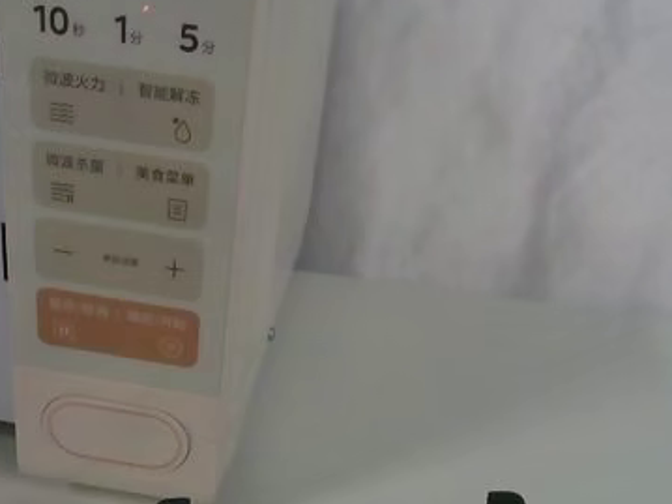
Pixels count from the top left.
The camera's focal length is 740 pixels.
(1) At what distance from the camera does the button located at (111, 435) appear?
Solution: 28.0 centimetres
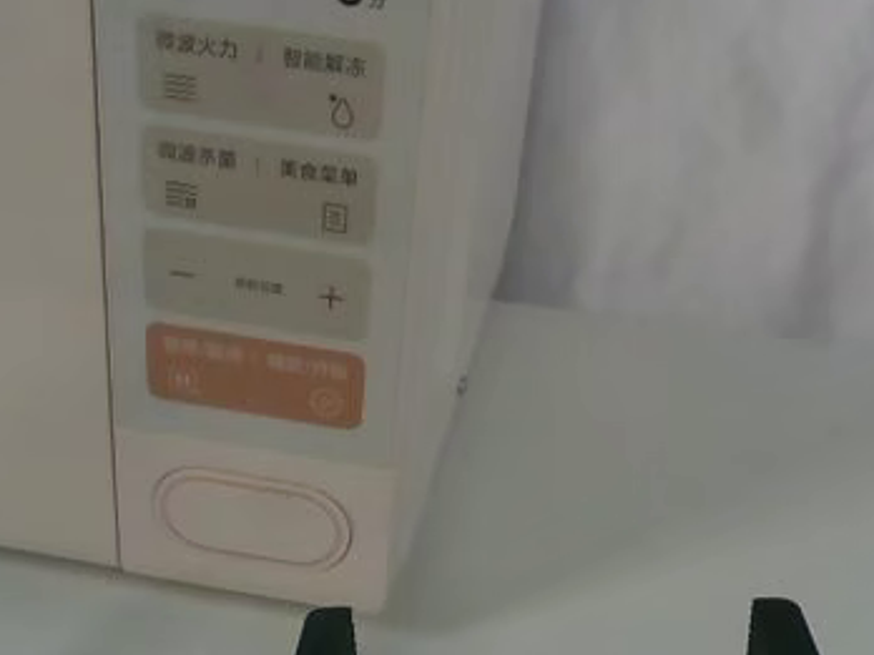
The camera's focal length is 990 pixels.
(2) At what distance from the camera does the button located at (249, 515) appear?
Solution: 27.8 centimetres
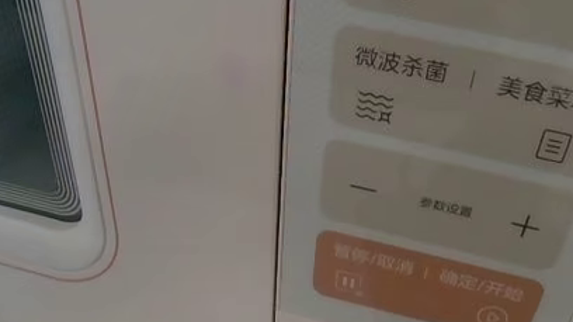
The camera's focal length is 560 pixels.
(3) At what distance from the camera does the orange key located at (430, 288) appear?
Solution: 14.4 centimetres
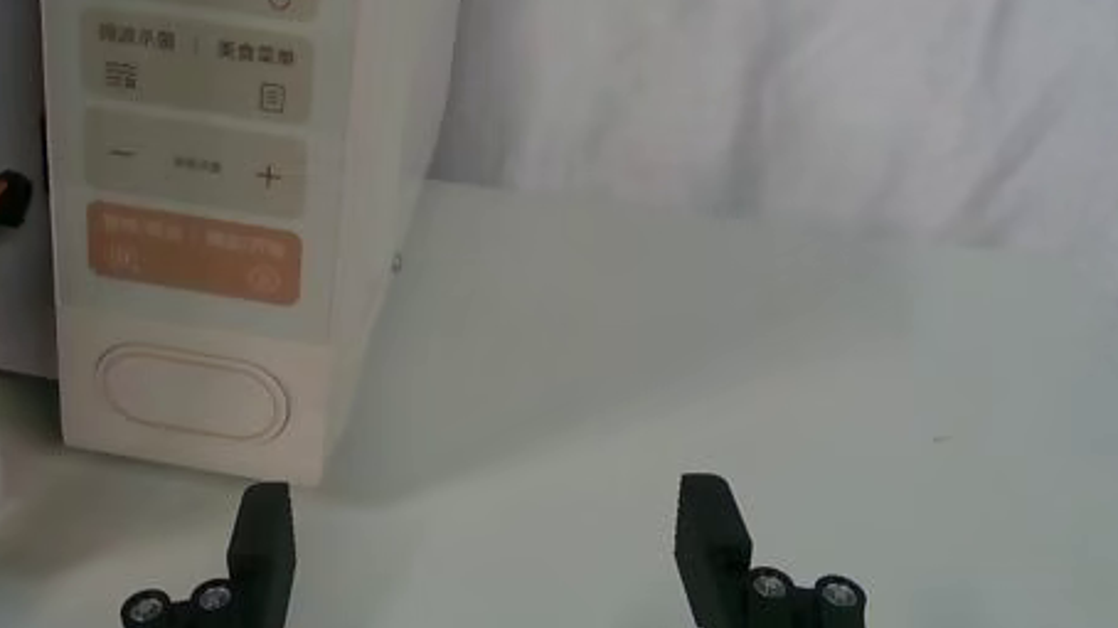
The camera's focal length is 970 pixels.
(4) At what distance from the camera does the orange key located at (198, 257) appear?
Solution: 25.8 centimetres
